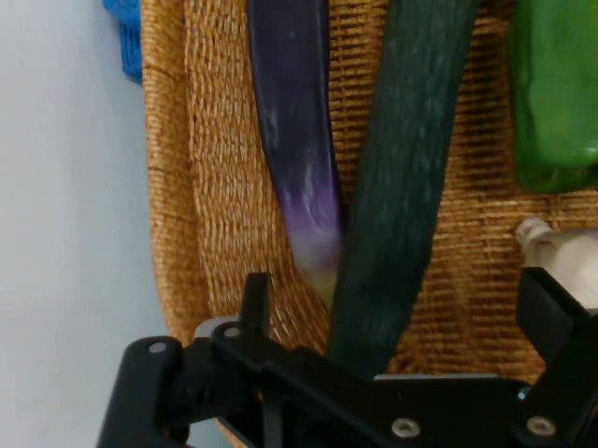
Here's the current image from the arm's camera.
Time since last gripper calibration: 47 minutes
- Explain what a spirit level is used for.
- A spirit level is used to check whether a surface is perfectly horizontal or vertical.
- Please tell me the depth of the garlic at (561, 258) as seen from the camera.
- About 8.1 inches from the camera.
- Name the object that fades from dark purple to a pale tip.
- It is an eggplant.
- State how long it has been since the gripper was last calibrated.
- It has been 47 minutes since the gripper was last calibrated.
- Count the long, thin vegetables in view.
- Two
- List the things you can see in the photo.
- A woven basket holds a purple eggplant, a dark green cucumber, a shiny green pepper and a whitish bulb-like object, with something blue at the top left and a black gripper at the bottom.
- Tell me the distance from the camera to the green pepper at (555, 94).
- Estimated at 7.4 inches.
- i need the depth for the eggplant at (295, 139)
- Maybe 10.0 inches.
